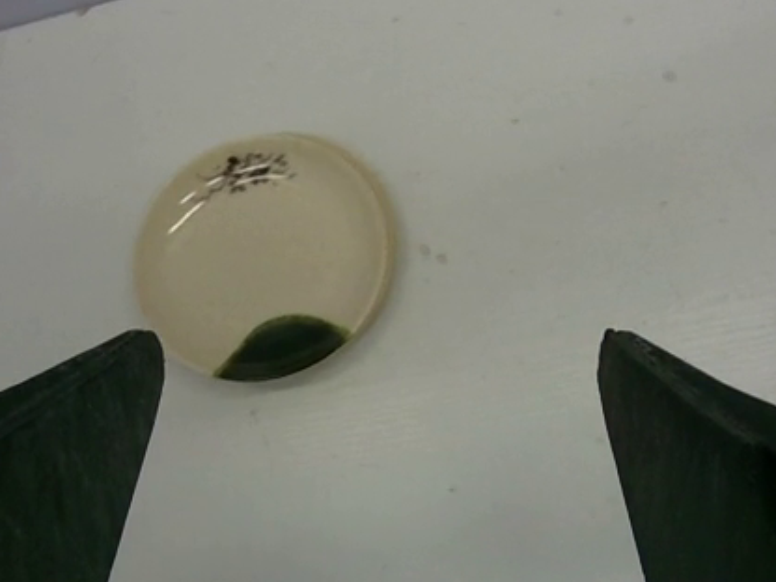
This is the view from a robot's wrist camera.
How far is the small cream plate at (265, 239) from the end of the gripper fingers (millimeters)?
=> About 295 millimeters.
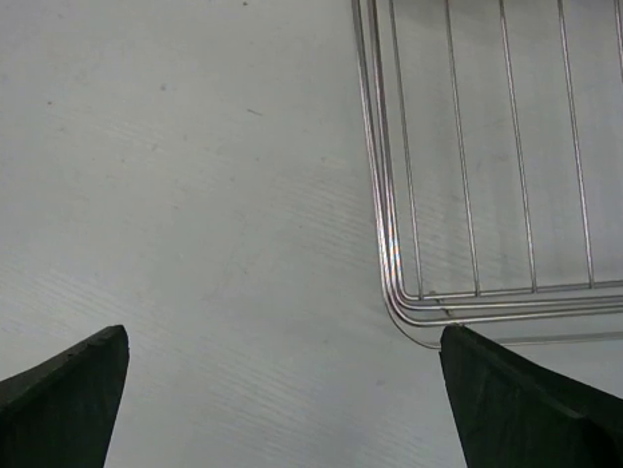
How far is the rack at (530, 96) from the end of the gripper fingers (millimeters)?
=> About 238 millimeters.
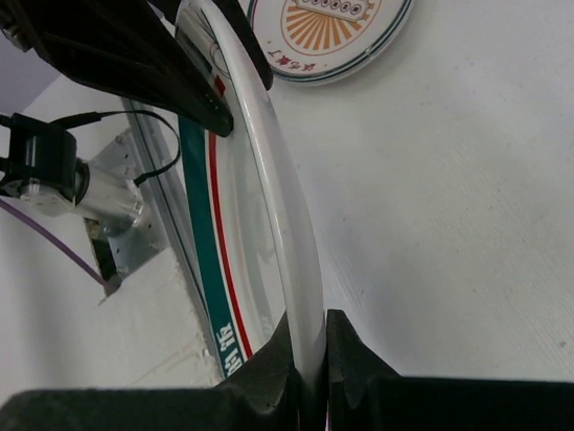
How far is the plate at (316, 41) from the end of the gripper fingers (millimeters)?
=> About 400 millimeters.
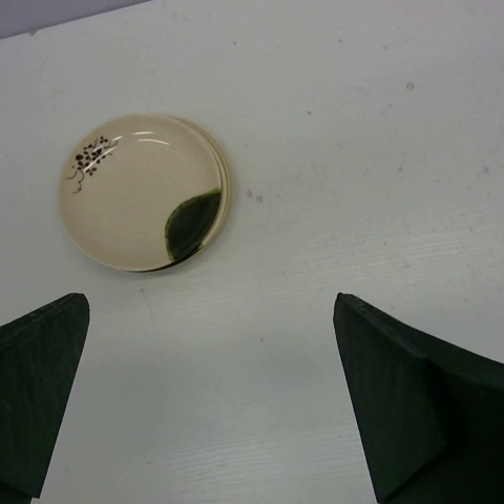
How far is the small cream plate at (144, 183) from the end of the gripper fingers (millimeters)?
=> About 263 millimeters.
